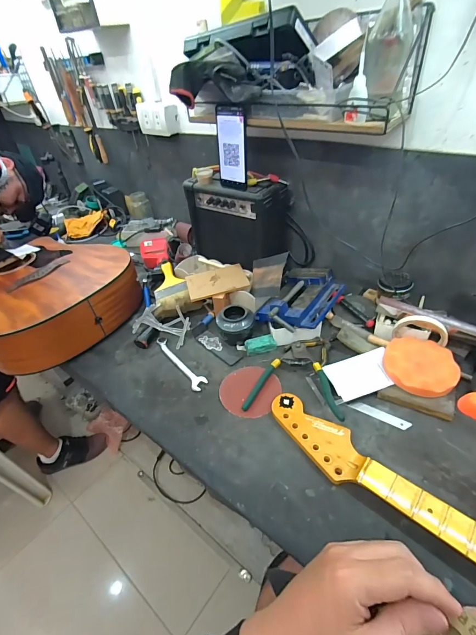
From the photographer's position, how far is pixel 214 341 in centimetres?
73.3

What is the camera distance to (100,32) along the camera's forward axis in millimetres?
907

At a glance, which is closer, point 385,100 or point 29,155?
point 385,100

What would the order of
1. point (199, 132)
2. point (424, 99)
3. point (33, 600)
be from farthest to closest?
point (33, 600) > point (199, 132) > point (424, 99)

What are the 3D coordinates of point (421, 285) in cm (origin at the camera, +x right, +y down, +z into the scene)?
(40.6, -7.0, 71.0)

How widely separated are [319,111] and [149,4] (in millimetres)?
605

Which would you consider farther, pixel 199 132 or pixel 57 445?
pixel 57 445

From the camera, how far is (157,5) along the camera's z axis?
2.626 ft

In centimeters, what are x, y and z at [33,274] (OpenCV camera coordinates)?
(-50.6, -10.6, 79.9)

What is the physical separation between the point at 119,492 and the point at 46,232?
3.330 feet

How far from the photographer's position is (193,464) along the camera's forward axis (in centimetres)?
53.0

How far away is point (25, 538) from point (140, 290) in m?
1.05

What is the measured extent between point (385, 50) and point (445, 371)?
0.54 meters

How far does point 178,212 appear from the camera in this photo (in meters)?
1.14

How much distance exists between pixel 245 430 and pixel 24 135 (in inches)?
76.85

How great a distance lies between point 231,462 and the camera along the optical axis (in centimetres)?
51.5

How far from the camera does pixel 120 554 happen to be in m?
1.12

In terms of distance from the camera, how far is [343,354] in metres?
0.68

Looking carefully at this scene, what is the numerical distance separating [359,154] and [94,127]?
3.104 feet

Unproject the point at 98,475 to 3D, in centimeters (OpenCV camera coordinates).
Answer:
(-56.0, 63.8, 129.5)

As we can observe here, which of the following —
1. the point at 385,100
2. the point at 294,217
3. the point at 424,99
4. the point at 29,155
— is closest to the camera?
the point at 385,100

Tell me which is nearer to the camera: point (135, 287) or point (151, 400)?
point (151, 400)

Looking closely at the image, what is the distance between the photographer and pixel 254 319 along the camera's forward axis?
2.390ft
